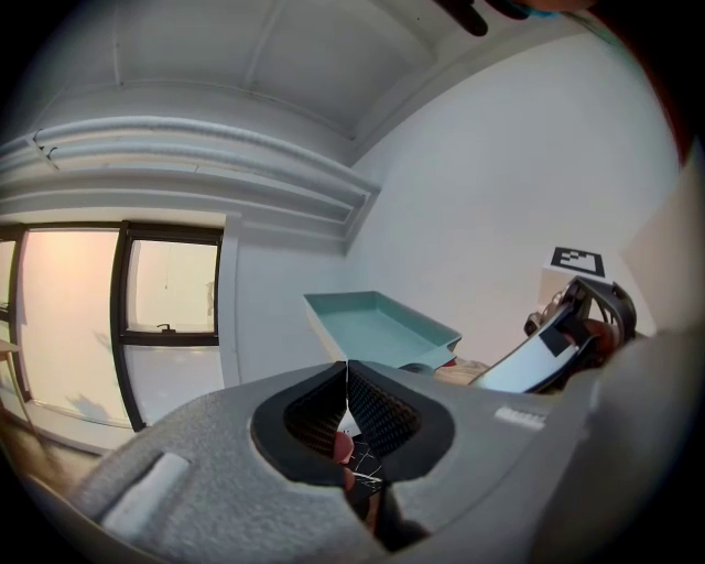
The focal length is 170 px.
- Does the camera see the point at (455, 321) from a shorter distance than the point at (340, 132)? Answer in JSON.
- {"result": true}
- How far from the camera would you say the point at (376, 236) is? (Unit: cm) Answer in JSON.
- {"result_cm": 126.7}
- Kindly provide the distance between the point at (353, 300) and the point at (376, 236). (Unit: cm) Answer in JSON.
- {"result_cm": 104.9}
- More than 87 cm between the camera and the point at (320, 194)? Answer in JSON.
- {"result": true}
